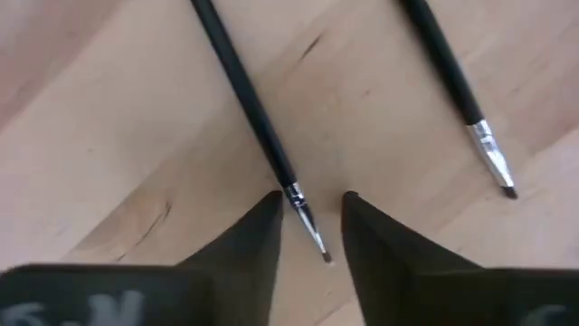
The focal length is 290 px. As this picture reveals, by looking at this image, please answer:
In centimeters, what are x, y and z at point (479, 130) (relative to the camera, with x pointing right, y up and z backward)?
(6.9, 1.2, -10.4)

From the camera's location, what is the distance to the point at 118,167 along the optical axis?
98mm

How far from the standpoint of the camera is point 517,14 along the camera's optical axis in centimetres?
9.6

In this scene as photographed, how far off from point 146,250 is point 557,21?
163 millimetres

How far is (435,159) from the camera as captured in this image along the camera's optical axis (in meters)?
0.107

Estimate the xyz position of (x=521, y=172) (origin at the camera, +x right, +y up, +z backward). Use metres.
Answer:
(0.090, -0.003, -0.112)

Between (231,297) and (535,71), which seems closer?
(231,297)

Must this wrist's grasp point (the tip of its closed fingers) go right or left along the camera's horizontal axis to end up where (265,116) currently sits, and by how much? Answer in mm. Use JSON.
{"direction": "left", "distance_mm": 18}

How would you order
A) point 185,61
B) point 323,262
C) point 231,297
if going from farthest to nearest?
point 323,262 > point 185,61 > point 231,297

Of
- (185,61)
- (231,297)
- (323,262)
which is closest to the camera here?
(231,297)

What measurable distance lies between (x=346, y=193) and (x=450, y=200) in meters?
0.043

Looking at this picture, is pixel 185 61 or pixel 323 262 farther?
pixel 323 262

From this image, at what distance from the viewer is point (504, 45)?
3.89 inches

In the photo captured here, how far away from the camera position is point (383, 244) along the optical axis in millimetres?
71

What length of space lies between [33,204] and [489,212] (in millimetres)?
168

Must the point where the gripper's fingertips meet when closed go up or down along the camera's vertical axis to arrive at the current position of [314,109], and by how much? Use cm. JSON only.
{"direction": "up", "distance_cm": 3.7}

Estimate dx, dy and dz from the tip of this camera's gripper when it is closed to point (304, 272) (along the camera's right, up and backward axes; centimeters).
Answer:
(-0.4, -2.4, -0.6)

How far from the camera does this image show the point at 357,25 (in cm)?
9.3

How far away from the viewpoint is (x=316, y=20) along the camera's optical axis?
3.60 inches

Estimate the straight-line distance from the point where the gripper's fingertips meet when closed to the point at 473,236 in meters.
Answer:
0.066

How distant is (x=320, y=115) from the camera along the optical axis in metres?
0.099

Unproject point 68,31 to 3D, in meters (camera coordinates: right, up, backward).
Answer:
(-0.065, 0.040, -0.086)

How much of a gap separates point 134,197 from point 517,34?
0.465 ft

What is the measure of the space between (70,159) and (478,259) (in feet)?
0.519

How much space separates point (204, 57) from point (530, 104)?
0.378 feet

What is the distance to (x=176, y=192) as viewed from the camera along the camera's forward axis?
0.102 meters
